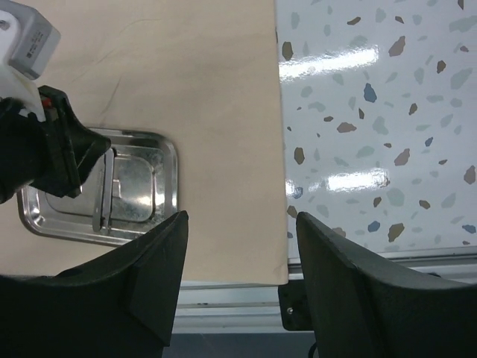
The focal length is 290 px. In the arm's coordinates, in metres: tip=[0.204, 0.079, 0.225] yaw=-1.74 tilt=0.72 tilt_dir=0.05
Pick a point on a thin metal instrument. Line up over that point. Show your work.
Thin metal instrument: pixel (104, 195)
Spot straight below the gripper: (277, 168)
Gap right in the picture ≈ -0.238 m
Gap up in the picture ≈ -0.044 m
Picture right, in the arm's axes = (cos(yaw), sin(yaw)) = (cos(-1.74), sin(-1.74)) = (-0.168, -0.986)
Picture up, in the arm's axes = (-sin(yaw), cos(yaw)) = (0.986, -0.168)
Move = gap right · picture right + gap up · picture up = -0.238 · (-0.168, -0.986) + (-0.044) · (0.986, -0.168) = (-0.003, 0.242) m
New position = tip + move = (0.204, 0.079) + (-0.003, 0.242) = (0.201, 0.321) m
Distance to move = √((-0.003)² + 0.242²) = 0.242 m
Lined up to begin with (within 0.02 m)? 0.242 ≥ 0.02, so no
